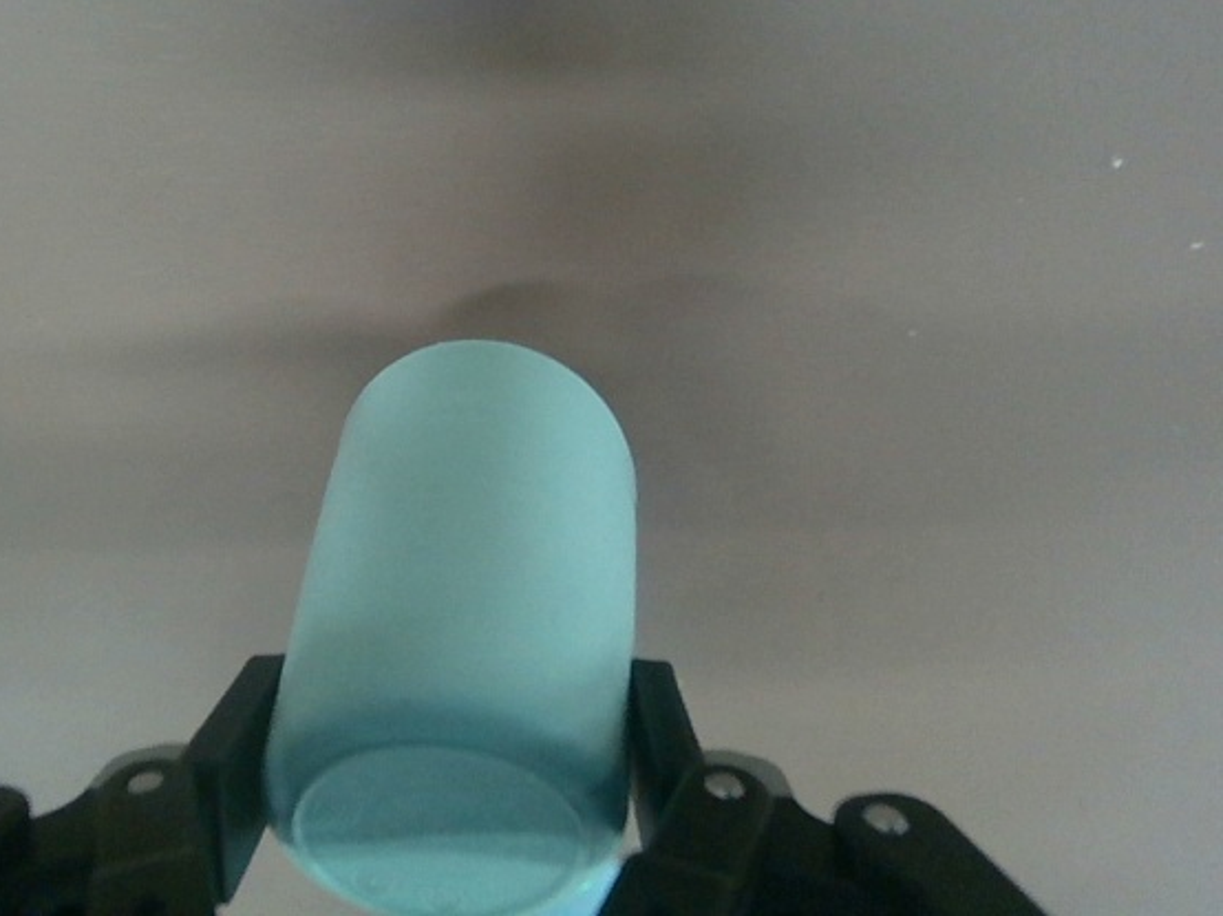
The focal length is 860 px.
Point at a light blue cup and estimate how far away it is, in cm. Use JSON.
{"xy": [451, 778], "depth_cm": 11.5}
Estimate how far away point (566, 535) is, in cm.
14.1
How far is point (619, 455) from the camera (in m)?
0.172
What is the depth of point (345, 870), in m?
0.125
